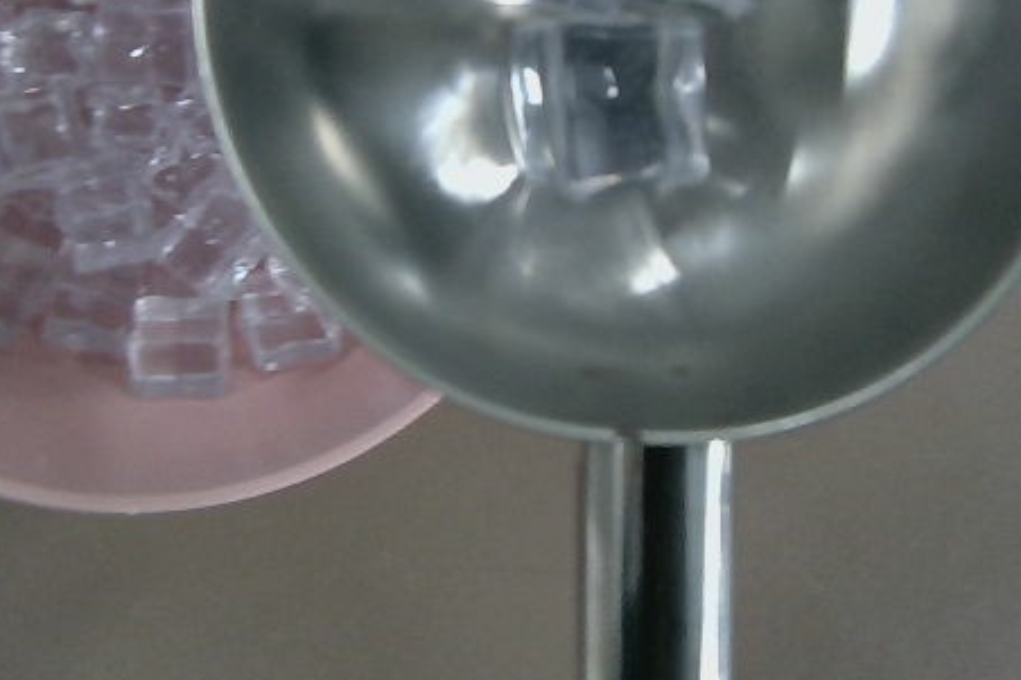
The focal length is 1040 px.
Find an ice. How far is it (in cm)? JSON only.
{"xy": [179, 344], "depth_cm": 27.2}
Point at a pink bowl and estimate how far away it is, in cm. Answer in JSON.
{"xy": [35, 423], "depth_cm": 24.4}
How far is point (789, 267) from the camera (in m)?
0.12
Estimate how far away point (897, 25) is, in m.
0.12
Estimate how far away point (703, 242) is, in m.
0.12
